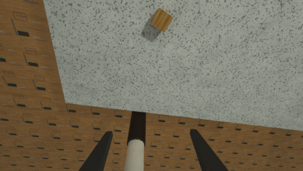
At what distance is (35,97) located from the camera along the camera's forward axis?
155.3cm

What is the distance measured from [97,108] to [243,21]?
1.749 metres

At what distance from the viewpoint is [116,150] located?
7.161ft

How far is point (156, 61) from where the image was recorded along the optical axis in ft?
1.296

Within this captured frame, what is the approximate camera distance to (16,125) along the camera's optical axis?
1797 millimetres

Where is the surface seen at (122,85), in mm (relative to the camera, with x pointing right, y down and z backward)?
(-102, -2, -437)

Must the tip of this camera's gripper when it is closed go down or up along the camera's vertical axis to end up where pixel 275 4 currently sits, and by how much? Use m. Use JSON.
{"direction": "up", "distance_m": 0.260}

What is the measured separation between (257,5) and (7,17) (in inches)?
71.51

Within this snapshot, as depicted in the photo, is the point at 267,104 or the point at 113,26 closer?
the point at 113,26

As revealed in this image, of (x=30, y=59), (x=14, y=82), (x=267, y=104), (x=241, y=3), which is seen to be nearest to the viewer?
(x=241, y=3)

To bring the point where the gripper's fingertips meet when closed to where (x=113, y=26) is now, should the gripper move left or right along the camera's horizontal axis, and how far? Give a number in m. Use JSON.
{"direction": "left", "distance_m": 0.105}

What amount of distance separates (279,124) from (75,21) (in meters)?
0.911

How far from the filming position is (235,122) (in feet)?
1.808

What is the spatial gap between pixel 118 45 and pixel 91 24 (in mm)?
89

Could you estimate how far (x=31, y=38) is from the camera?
120.1cm

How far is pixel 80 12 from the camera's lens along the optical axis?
0.322m

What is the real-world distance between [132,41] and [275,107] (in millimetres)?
640

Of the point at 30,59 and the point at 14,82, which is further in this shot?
the point at 14,82

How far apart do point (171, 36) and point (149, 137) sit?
1938 mm

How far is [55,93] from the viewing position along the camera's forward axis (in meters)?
1.534

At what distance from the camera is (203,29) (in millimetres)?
351

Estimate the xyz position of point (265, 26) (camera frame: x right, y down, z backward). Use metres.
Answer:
(0.328, -0.172, -0.350)

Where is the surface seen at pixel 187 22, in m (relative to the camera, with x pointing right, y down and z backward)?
(0.101, -0.177, -0.340)

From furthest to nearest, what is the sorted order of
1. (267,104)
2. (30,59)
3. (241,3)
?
(30,59) > (267,104) > (241,3)

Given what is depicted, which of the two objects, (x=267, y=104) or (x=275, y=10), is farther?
(x=267, y=104)

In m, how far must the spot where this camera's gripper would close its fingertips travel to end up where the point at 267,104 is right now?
0.618

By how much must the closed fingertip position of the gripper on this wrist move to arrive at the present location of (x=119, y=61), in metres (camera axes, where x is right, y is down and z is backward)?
(-0.103, -0.122, -0.276)
